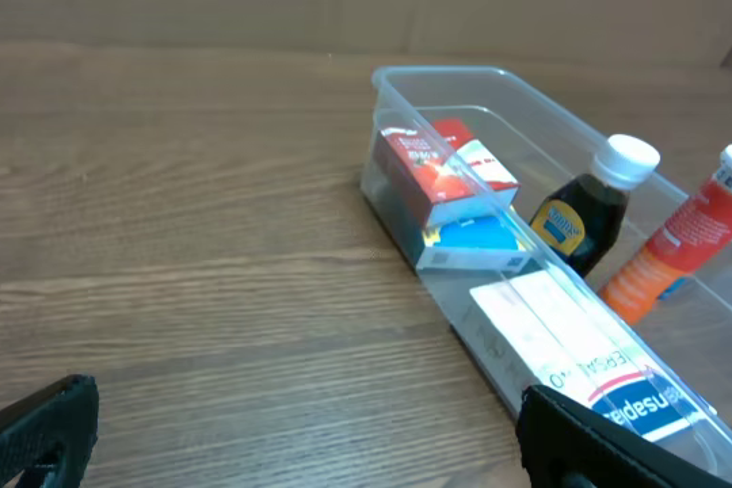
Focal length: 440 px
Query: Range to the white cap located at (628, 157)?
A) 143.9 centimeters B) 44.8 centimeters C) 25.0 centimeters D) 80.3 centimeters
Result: C)
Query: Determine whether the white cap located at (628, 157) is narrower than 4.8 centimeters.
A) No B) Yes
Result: B)
